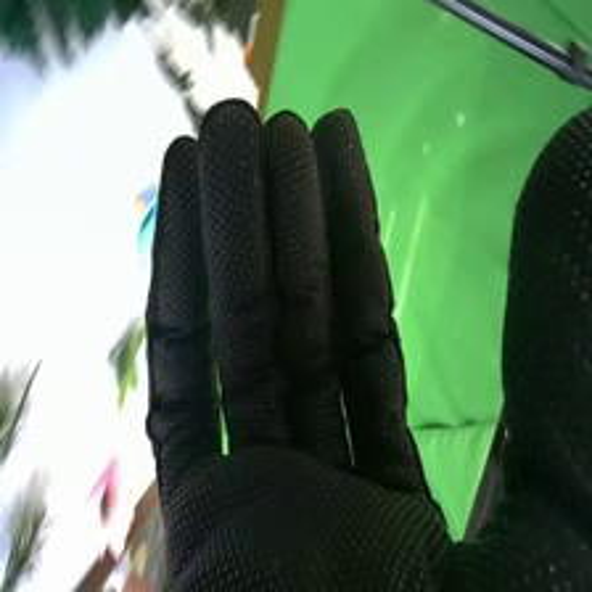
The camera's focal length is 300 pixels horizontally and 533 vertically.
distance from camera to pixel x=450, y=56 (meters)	1.19
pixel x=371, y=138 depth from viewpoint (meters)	1.26
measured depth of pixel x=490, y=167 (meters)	1.19
